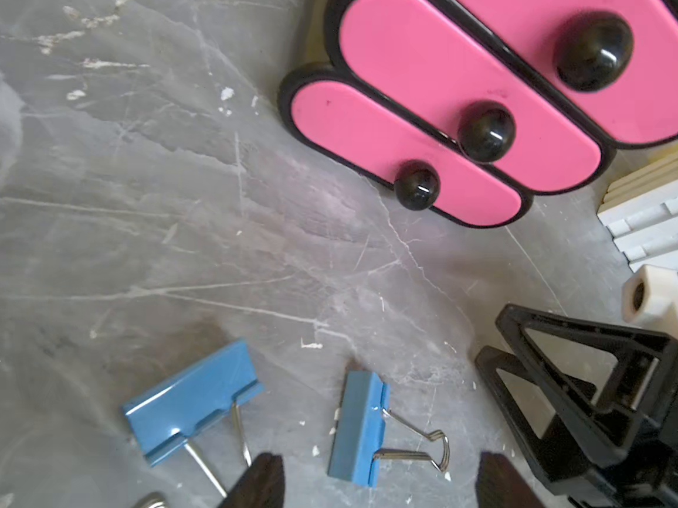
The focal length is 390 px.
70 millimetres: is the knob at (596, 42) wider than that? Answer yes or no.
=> No
